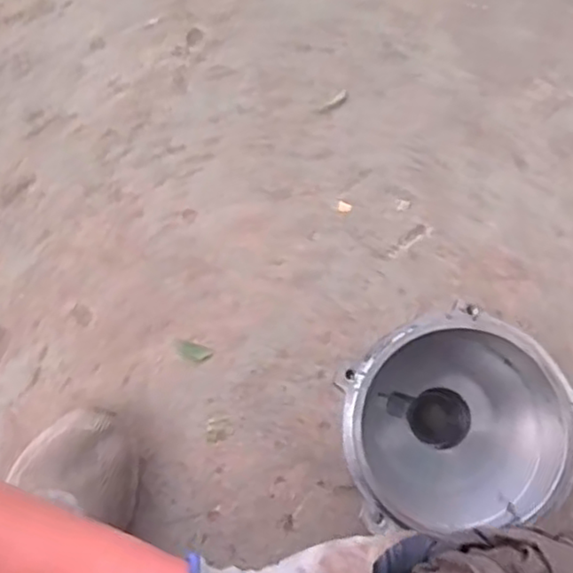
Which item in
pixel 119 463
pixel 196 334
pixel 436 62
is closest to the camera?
pixel 119 463

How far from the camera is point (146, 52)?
0.750 m

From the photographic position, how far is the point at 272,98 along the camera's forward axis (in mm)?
751

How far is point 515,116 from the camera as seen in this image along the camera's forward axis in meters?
0.746

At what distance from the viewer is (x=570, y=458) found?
1.833 feet

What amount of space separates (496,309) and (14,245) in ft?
1.671

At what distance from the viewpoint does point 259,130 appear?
2.439 ft

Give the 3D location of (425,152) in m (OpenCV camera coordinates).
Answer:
(0.150, -0.146, 0.740)

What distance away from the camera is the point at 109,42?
74.9cm

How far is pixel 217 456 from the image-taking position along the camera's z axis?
0.665m

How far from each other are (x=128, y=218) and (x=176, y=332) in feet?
0.438

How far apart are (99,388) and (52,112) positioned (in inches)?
12.01

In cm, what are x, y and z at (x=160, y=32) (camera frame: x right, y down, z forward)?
(-14.0, -28.3, 75.4)

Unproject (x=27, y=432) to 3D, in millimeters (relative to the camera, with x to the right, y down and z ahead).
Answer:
(-263, 148, 669)

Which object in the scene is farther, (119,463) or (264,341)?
(264,341)

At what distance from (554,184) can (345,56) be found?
0.269 m

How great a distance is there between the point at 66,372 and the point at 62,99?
298mm

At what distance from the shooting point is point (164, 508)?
65.1cm

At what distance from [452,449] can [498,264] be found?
8.23 inches

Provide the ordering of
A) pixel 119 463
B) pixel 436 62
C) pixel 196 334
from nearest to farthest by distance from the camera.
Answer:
pixel 119 463 < pixel 196 334 < pixel 436 62

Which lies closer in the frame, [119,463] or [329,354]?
[119,463]

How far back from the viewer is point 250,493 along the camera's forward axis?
0.658 m

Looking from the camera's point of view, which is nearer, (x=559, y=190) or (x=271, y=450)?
(x=271, y=450)
